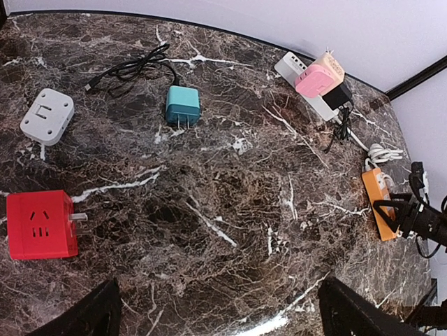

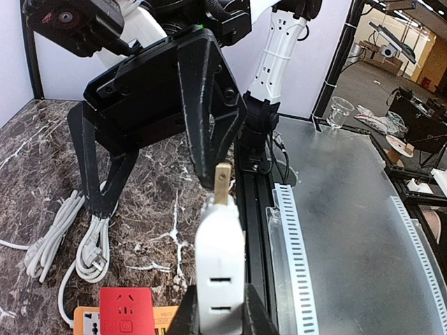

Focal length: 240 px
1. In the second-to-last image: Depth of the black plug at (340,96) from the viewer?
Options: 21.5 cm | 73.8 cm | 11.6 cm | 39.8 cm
39.8 cm
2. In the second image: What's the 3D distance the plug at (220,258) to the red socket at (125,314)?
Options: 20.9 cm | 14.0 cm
20.9 cm
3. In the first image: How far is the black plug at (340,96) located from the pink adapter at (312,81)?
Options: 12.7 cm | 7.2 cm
7.2 cm
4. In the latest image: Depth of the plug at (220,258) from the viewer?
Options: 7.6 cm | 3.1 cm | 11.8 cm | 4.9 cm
7.6 cm
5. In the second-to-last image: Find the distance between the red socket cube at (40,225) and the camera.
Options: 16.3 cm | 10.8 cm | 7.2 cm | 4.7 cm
16.3 cm
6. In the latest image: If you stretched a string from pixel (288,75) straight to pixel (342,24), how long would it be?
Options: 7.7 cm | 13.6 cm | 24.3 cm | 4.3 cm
24.3 cm
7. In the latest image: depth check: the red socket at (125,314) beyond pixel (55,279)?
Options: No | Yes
No
